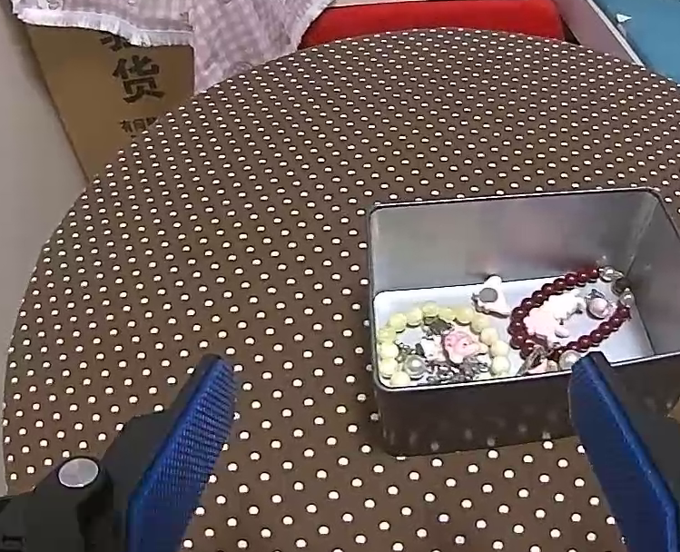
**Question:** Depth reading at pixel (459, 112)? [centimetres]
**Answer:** 40.5 cm

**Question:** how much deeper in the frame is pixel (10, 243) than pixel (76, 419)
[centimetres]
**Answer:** 66.7 cm

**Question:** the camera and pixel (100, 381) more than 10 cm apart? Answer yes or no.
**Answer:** Yes

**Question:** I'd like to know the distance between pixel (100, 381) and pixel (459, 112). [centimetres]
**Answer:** 31.2 cm

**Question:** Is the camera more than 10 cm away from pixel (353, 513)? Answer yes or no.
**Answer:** Yes

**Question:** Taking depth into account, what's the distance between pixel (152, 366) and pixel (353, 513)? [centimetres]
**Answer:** 13.4 cm

